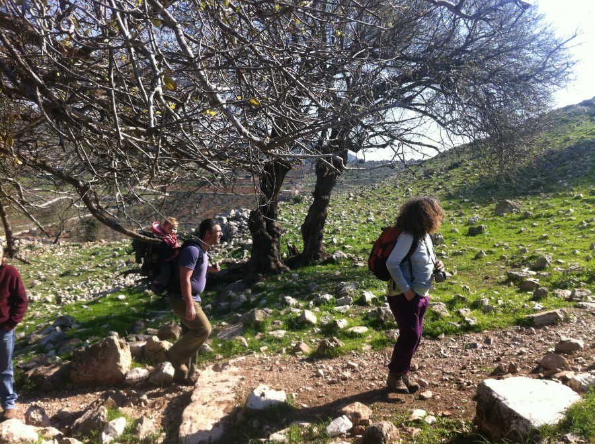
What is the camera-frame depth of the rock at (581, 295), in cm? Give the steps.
Opposite edges: (570, 294), (591, 294)
Actual span across the line of sight ~ 31.0 cm
Span in the image = 591 - 570 = 21 px
Focal length ~ 410 px
Depth = focal length * actual span / span in the image = 410 * 31.0 / 21 = 605.2 cm
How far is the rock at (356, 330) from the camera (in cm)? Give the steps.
Opposite edges: (347, 331), (368, 329)
Actual span across the line of sight ~ 29.1 cm
Span in the image = sqrt((368 - 347)**2 + (331 - 329)**2) = 21 px
Depth = focal length * actual span / span in the image = 410 * 29.1 / 21 = 568.1 cm
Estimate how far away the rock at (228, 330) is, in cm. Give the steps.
Opposite edges: (216, 335), (243, 328)
Actual span across the line of sight ~ 41.1 cm
Span in the image = sqrt((243 - 216)**2 + (335 - 328)**2) = 28 px
Depth = focal length * actual span / span in the image = 410 * 41.1 / 28 = 601.8 cm
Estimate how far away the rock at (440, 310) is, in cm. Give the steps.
Opposite edges: (430, 306), (449, 314)
Actual span across the line of sight ~ 29.6 cm
Span in the image = sqrt((449 - 430)**2 + (314 - 306)**2) = 21 px
Depth = focal length * actual span / span in the image = 410 * 29.6 / 21 = 577.9 cm
